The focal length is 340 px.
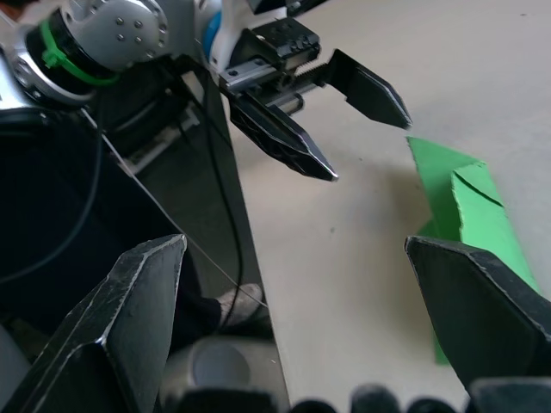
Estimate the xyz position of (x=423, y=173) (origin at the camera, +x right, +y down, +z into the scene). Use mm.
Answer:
(87, -18, 198)

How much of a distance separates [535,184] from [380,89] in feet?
0.34

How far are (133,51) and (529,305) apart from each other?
0.796 feet

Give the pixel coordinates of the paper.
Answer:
[469,216]

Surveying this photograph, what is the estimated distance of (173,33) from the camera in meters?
0.21

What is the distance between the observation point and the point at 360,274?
7.94 inches

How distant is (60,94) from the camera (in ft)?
0.80

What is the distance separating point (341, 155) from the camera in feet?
0.90

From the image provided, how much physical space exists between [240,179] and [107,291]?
0.24 meters

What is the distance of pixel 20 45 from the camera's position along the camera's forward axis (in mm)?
226

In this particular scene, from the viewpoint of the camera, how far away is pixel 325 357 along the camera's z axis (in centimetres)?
17.7

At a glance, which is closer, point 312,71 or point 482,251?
point 482,251

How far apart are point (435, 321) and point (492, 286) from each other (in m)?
0.03

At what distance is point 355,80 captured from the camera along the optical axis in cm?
21.0

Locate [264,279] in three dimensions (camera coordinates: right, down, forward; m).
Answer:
(-0.007, 0.051, 0.227)

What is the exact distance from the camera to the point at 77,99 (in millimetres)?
253

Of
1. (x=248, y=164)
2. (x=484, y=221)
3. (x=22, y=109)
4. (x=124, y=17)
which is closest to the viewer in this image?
(x=484, y=221)

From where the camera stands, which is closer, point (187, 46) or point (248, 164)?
point (187, 46)
